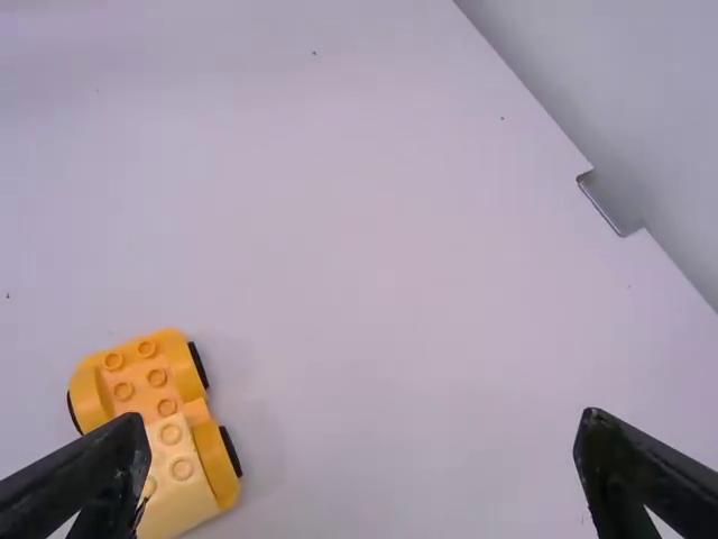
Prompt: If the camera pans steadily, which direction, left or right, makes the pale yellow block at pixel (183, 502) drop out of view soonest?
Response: Right.

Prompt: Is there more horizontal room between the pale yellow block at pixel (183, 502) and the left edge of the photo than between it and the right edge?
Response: No.

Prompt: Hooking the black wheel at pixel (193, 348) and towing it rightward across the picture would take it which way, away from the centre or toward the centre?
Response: Toward the centre.

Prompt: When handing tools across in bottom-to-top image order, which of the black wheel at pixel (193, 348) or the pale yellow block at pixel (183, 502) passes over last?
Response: The black wheel.

